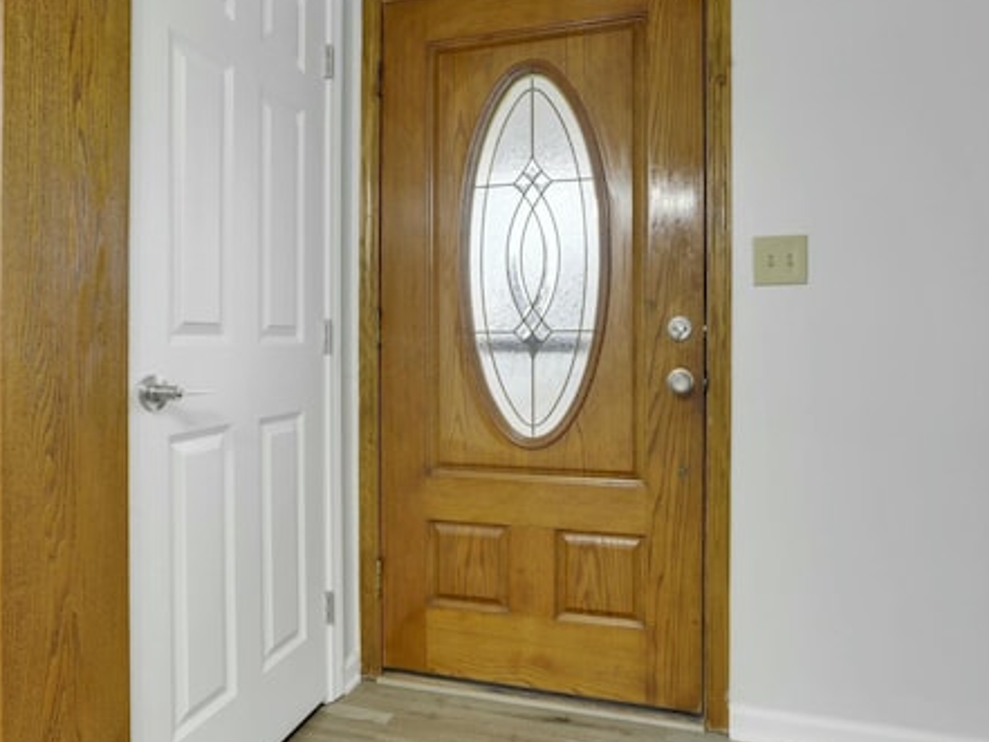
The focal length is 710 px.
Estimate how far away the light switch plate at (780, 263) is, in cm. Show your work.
Endpoints: (752, 260), (808, 260)
Physical span ≈ 13.7 cm
Apparent span = 808 − 752 = 56 px
Depth = focal length × physical span ÷ apparent span = 710 × 13.7 ÷ 56 = 173.7 cm
